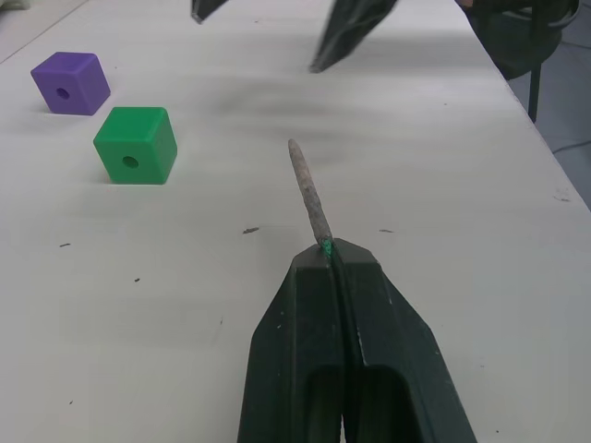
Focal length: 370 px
<question>The purple block near (x=70, y=80) narrower than 9.2 centimeters?
A) Yes
B) No</question>
<answer>A</answer>
<question>Looking at the gripper camera image, is the green block near (x=134, y=142) narrower than 6 centimeters?
A) No
B) Yes</question>
<answer>B</answer>
<question>For the purple block near (x=70, y=80) to reach the location of the green block near (x=134, y=142), what distances along the camera's left/right, up/down and forward/back are needed?
A) 6 centimeters to the left, 5 centimeters up, 4 centimeters back
B) 6 centimeters to the right, 5 centimeters up, 4 centimeters back
C) 6 centimeters to the right, 5 centimeters down, 4 centimeters back
D) 6 centimeters to the left, 5 centimeters down, 4 centimeters back</question>
<answer>C</answer>
